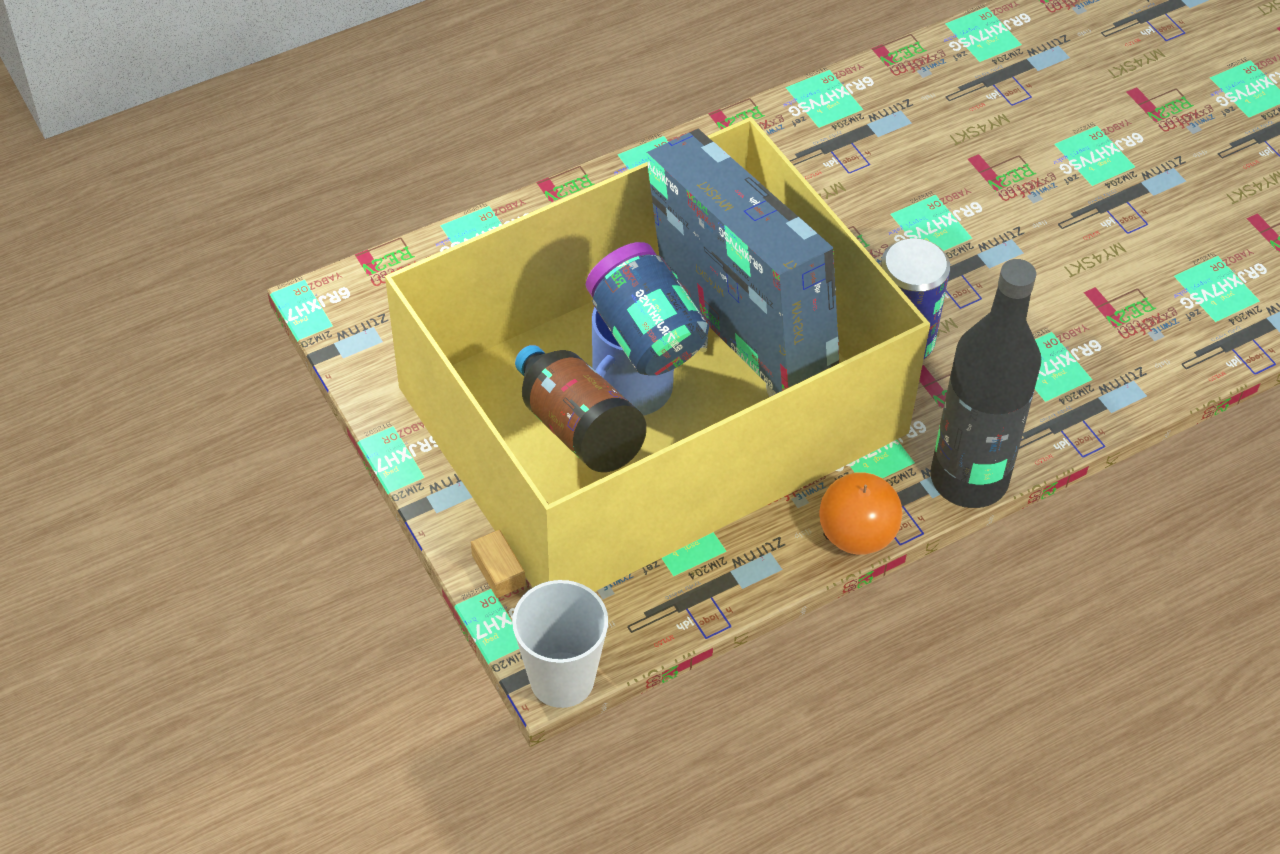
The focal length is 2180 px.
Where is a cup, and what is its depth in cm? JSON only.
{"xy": [560, 634], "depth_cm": 194.2}
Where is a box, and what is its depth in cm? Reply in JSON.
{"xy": [745, 261], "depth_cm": 194.9}
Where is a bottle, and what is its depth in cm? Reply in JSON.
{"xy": [988, 397], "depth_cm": 192.4}
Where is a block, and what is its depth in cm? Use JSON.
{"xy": [498, 563], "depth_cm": 199.0}
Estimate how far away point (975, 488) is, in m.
2.037
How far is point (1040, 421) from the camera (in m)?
2.125
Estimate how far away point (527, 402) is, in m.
2.015
